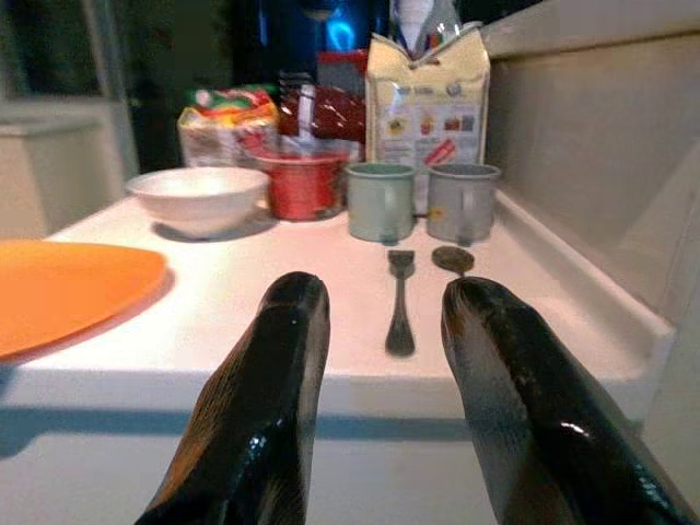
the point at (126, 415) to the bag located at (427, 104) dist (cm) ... 44.8
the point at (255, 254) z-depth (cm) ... 46.7
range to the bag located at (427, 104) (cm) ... 53.4
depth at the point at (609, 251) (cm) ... 32.4
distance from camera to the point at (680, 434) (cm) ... 28.7
